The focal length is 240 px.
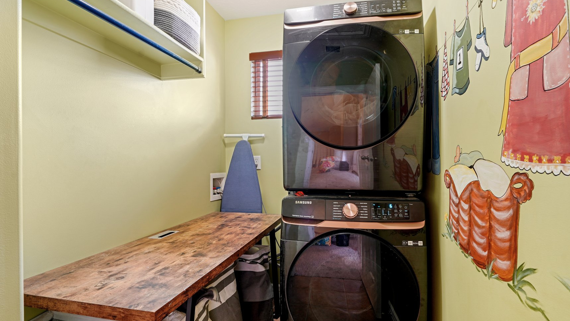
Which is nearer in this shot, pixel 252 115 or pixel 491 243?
pixel 491 243

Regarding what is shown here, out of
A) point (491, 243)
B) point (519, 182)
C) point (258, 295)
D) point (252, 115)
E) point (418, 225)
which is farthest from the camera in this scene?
point (252, 115)

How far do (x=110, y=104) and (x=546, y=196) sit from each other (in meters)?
1.64

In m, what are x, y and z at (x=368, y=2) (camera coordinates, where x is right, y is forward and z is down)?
(0.41, 1.16, -0.78)

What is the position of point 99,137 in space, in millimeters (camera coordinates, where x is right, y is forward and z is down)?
(-871, 1182, -106)

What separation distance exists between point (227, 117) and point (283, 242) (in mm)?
1607

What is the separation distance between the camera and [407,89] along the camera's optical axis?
3.60ft

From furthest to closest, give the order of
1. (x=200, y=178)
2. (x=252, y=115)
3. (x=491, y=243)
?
(x=252, y=115) > (x=200, y=178) > (x=491, y=243)

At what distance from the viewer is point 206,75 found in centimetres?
213

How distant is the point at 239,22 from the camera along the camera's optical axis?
7.84 feet

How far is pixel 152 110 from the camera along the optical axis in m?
1.50

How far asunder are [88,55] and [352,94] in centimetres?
122

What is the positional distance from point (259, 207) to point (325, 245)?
1.04 meters

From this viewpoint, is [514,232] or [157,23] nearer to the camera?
[514,232]

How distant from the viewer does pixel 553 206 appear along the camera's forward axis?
1.56 ft

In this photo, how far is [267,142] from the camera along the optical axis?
231cm

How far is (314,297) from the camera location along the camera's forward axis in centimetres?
113

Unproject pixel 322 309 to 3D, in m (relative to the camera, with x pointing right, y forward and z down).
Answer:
(0.18, 1.12, 0.70)

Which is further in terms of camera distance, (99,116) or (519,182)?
(99,116)

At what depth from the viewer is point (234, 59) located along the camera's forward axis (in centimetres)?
240

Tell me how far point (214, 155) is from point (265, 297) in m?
1.24

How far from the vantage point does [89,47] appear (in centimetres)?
112

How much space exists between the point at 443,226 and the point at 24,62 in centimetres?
176
